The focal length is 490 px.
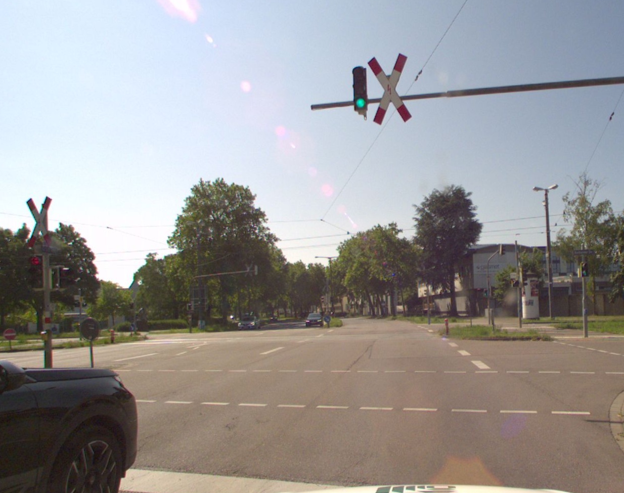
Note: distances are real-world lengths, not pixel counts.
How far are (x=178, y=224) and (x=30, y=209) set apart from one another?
50.5 metres

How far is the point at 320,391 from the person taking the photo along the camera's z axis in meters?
8.93

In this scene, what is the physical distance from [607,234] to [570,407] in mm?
42120

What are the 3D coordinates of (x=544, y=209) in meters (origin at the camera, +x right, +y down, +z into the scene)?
(18.60, -3.11, 37.05)

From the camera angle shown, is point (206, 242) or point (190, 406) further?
point (206, 242)

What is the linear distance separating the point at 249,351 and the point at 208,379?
8.02 metres

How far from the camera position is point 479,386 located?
8.46m

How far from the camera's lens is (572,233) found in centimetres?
4421

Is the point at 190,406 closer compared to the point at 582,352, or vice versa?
the point at 190,406

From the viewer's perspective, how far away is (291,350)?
18605mm

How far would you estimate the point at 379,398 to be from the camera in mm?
7804

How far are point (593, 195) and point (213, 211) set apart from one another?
42453 mm

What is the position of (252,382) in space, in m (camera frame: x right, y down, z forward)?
(-1.19, 2.81, 10.45)

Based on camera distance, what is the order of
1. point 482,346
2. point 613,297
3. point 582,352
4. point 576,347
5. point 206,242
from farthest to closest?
point 206,242 → point 613,297 → point 482,346 → point 576,347 → point 582,352

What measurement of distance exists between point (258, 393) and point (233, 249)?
5202 centimetres

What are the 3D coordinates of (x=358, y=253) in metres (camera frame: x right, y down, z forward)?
(7.43, 0.96, 75.51)

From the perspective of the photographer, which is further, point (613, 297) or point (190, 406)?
point (613, 297)

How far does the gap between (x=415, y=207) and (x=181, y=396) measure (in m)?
62.9

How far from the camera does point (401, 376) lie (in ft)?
33.9

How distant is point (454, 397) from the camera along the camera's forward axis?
7.57m

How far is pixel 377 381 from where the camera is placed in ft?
31.9

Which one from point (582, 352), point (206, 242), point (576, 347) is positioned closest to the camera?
point (582, 352)

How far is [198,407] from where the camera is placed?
8065mm
